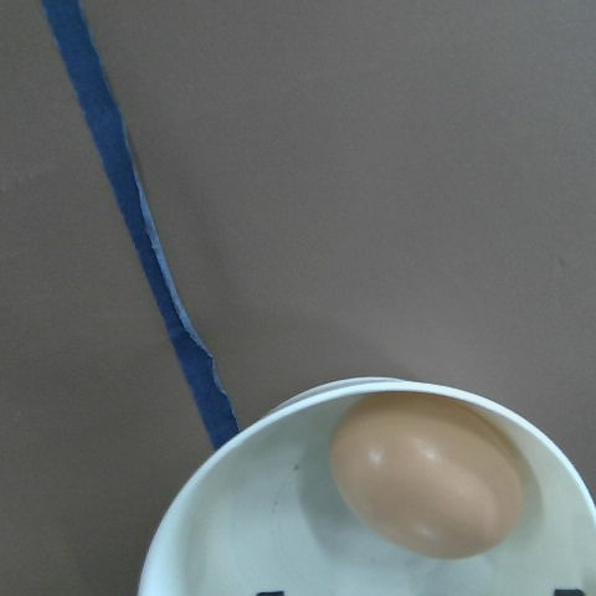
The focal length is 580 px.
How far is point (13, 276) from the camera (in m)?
0.168
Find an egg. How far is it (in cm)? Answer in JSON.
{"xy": [426, 472], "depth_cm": 15.5}
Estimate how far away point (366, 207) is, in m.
0.179
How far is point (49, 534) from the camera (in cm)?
18.0
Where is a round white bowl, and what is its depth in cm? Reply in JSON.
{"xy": [550, 496], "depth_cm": 17.3}
